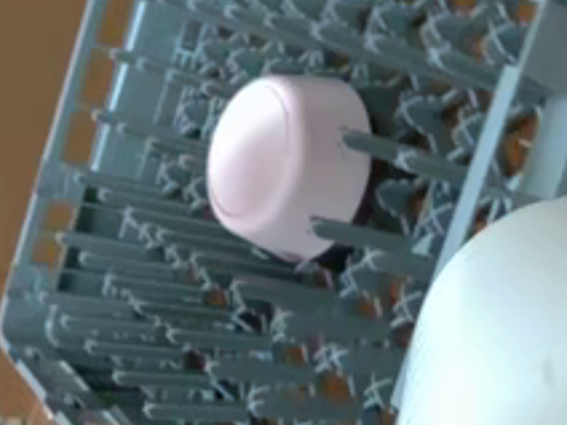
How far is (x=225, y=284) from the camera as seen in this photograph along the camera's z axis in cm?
66.3

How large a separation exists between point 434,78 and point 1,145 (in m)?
0.443

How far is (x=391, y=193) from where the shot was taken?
52.0 centimetres

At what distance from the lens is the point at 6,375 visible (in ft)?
2.891

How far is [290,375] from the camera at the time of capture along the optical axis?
581mm

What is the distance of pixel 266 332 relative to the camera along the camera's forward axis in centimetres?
62.1

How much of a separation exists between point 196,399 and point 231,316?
7.0cm

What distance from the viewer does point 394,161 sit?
1.626 ft

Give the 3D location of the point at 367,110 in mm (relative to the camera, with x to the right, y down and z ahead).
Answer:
(56, -65, 557)

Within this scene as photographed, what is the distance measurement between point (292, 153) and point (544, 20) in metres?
0.176

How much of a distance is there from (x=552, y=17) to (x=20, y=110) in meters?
0.565

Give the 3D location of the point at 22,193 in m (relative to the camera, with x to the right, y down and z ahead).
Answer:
(-0.236, -0.017, 0.832)

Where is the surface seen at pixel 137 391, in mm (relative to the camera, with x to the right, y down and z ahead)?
(-117, 148, 730)

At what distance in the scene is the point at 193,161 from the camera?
73.5cm

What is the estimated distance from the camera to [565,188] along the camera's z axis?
15.52 inches

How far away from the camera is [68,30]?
0.803 metres

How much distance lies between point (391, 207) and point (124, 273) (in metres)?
0.317
